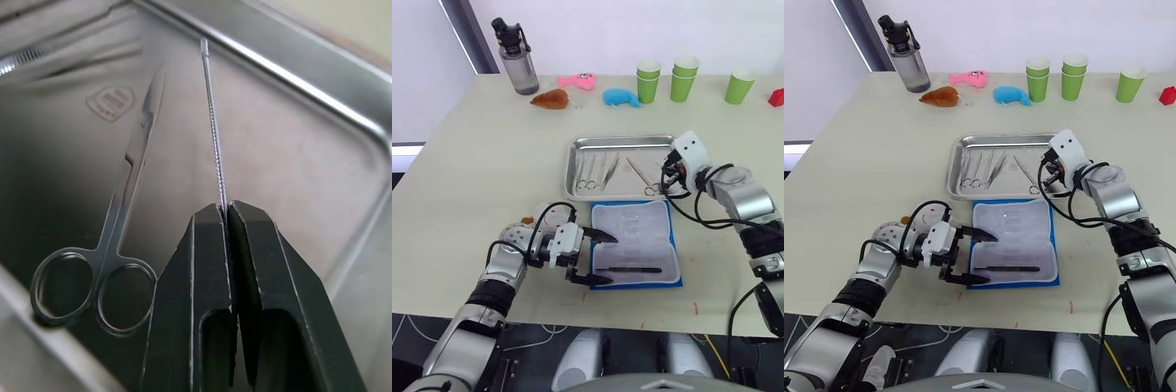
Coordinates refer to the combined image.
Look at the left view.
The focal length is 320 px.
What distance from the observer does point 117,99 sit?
167 millimetres

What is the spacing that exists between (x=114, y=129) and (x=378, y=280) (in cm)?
13.0

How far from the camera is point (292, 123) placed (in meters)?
0.17

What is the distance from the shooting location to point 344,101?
174 mm

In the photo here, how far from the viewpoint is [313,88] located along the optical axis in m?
0.18

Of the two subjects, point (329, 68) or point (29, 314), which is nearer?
point (29, 314)

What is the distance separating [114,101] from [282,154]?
9.1cm

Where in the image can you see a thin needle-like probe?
(215, 123)

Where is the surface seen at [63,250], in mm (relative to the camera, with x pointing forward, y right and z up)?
(117, -48, -20)

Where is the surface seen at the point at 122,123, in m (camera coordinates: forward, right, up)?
(0.158, -0.037, 0.036)

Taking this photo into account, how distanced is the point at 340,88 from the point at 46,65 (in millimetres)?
162

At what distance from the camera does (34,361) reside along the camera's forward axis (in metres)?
0.10

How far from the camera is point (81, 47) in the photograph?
0.606ft

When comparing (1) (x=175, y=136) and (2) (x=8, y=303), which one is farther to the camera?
(1) (x=175, y=136)

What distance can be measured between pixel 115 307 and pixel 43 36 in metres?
0.17

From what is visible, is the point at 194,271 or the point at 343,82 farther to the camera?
the point at 343,82

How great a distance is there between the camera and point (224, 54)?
0.19 metres

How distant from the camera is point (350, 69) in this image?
6.62 inches
